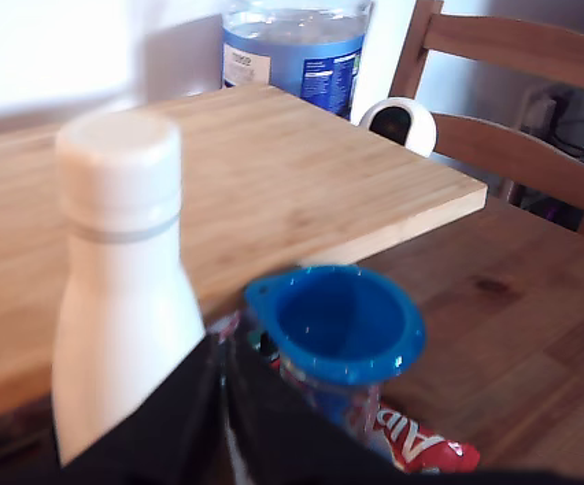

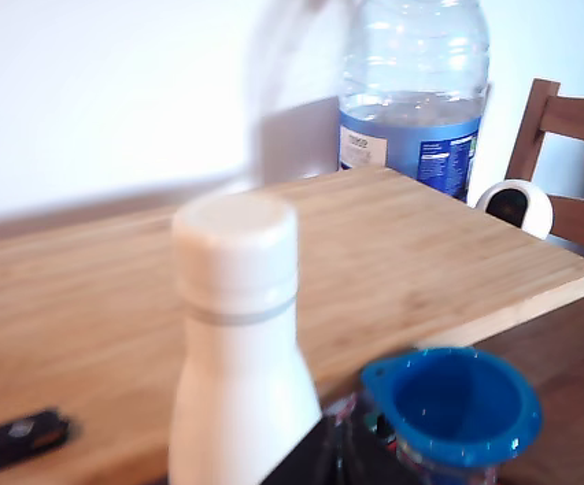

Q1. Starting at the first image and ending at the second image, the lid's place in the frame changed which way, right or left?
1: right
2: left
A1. 1

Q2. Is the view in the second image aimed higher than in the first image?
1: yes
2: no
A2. 1

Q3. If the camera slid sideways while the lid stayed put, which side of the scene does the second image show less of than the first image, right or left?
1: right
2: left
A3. 1

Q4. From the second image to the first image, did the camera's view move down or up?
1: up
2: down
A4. 2

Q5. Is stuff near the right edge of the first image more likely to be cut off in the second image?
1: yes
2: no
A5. 1

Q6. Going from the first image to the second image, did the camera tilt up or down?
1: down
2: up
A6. 2

